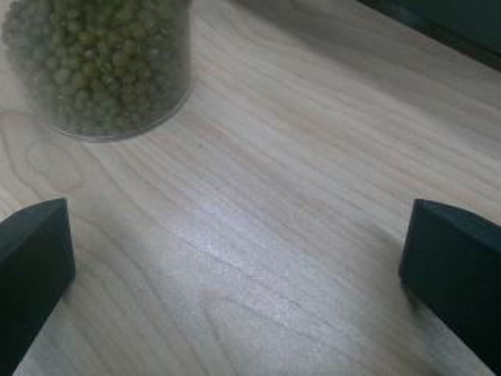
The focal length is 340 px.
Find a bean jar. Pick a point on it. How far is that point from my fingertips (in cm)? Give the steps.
Where the fingertips would meet: at (232, 214), depth ≈ 11.2 cm
Bean jar: at (99, 50), depth ≈ 8.9 cm
Forward = object depth - fingertip depth = 8.9 - 11.2 = -2.3 cm
Right of the fingertips ≈ -3.7 cm
Down from the fingertips ≈ -4.5 cm
Distance = √(forward² + right² + down²) = √((-2.3)² + (-3.7)² + (-4.5)²) = 6.3 cm
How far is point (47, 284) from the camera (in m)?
0.072
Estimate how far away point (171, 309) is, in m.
0.090
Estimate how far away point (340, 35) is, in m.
0.137
